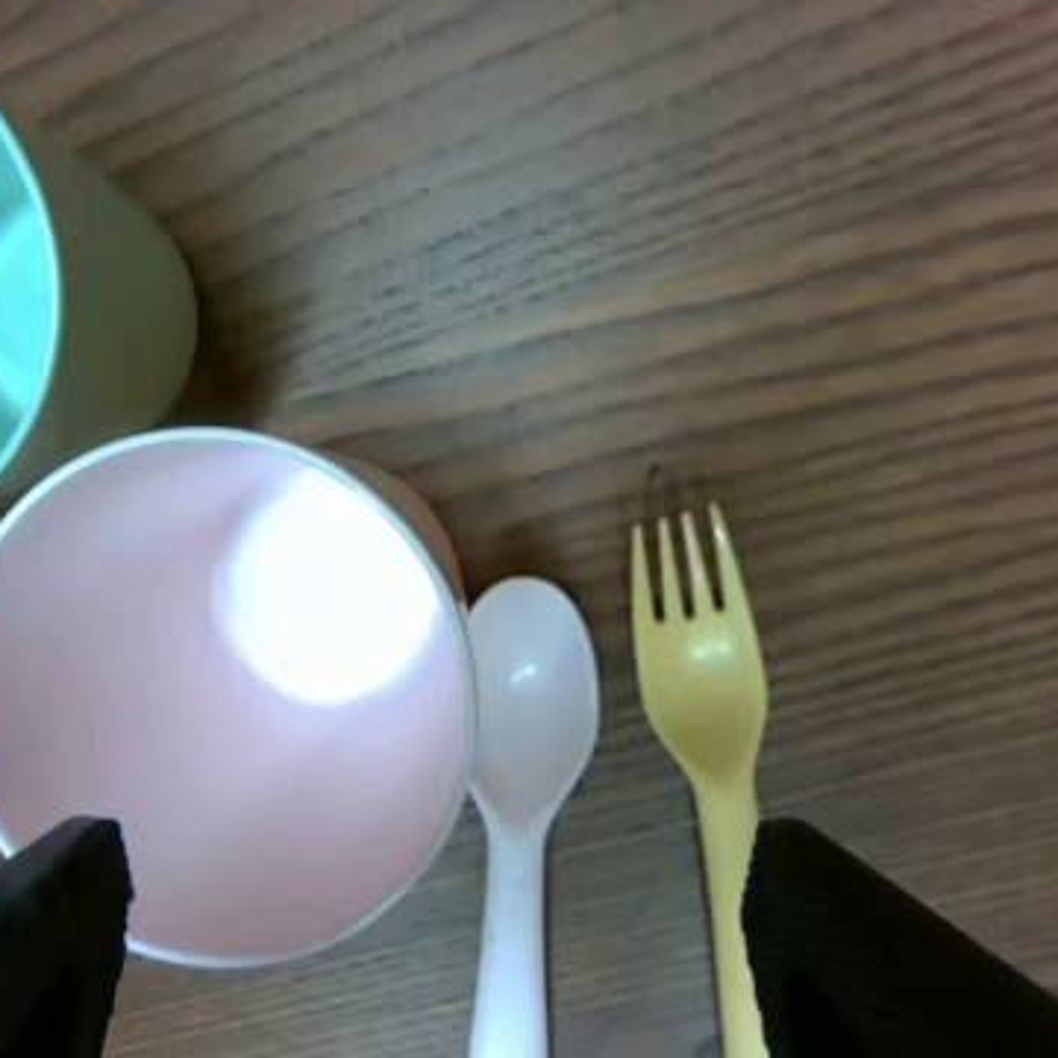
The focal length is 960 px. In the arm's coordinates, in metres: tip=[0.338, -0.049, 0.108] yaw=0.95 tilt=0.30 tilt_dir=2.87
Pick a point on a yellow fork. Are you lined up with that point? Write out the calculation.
Yellow fork: at (695, 642)
Going straight down, the gripper lands at: (451, 729)
Offset right in the picture ≈ 0.045 m
Offset up in the picture ≈ -0.003 m
Picture right, in the arm's axes = (cos(yaw), sin(yaw)) = (cos(0.95), sin(0.95)) = (0.582, 0.813)
Picture up, in the arm's axes = (-sin(yaw), cos(yaw)) = (-0.813, 0.582)
Move = offset right · picture right + offset up · picture up = 0.045 · (0.582, 0.813) + (-0.003) · (-0.813, 0.582) = (0.029, 0.035) m
Goal = tip + move = (0.338, -0.049) + (0.029, 0.035) = (0.367, -0.014) m
Distance to move = √(0.029² + 0.035²) = 0.045 m
Lined up (within 0.02 m)? 0.045 ≥ 0.02, so no
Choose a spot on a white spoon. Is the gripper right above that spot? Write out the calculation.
White spoon: at (536, 671)
Going straight down, the gripper lands at: (451, 729)
Offset right in the picture ≈ 0.013 m
Offset up in the picture ≈ -0.010 m (measured parallel to the ground, though from here the point appears above the landing spot)
Picture right, in the arm's axes = (cos(yaw), sin(yaw)) = (cos(0.95), sin(0.95)) = (0.582, 0.813)
Picture up, in the arm's axes = (-sin(yaw), cos(yaw)) = (-0.813, 0.582)
Move = offset right · picture right + offset up · picture up = 0.013 · (0.582, 0.813) + (-0.010) · (-0.813, 0.582) = (0.016, 0.005) m
Goal = tip + move = (0.338, -0.049) + (0.016, 0.005) = (0.354, -0.044) m
Distance to move = √(0.016² + 0.005²) = 0.017 m
Lined up (within 0.02 m)? 0.017 < 0.02, so yes
